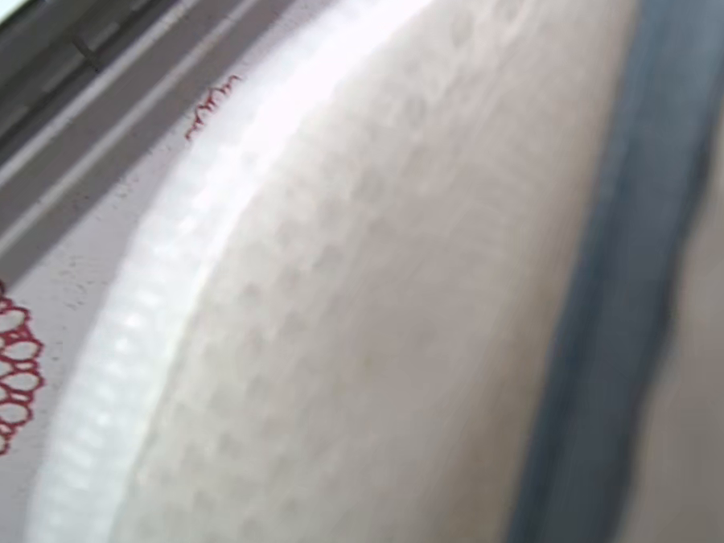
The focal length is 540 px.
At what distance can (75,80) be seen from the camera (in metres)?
0.439

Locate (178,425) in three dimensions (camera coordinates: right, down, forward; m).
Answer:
(-0.018, 0.015, 0.059)

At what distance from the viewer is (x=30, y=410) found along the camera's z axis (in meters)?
0.576

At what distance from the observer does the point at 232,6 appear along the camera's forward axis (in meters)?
0.577

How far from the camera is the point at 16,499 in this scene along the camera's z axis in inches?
23.11

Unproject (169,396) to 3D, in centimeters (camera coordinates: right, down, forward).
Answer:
(-1.9, 1.2, 5.8)

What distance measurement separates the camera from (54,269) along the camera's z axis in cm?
56.1

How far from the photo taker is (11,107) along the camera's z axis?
16.75 inches

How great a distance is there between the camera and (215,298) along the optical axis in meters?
0.057

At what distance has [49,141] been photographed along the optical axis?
21.16 inches

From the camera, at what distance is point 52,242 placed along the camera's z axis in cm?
55.5
